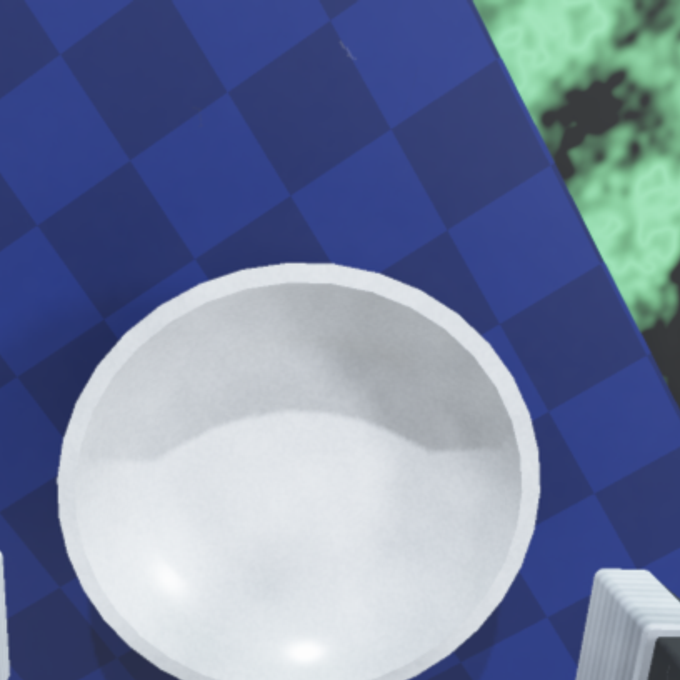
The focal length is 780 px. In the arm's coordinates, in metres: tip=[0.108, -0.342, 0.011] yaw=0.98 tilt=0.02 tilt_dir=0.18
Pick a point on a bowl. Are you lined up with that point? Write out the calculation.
Bowl: pixel (299, 484)
Where the gripper would land: (282, 532)
Offset right in the picture: about 0.003 m
Offset up in the picture: about 0.010 m
Picture right, in the arm's axes = (cos(yaw), sin(yaw)) = (cos(0.98), sin(0.98)) = (0.557, 0.830)
Picture up, in the arm's axes = (-sin(yaw), cos(yaw)) = (-0.830, 0.557)
Move = offset right * picture right + offset up * picture up = 0.003 * (0.557, 0.830) + 0.010 * (-0.830, 0.557) = (-0.007, 0.008) m
New position = tip + move = (0.108, -0.342) + (-0.007, 0.008) = (0.101, -0.334) m
Length of the move = sqrt((-0.007)^2 + 0.008^2) = 0.011 m
Lined up (within 0.02 m)? 0.011 < 0.02, so yes
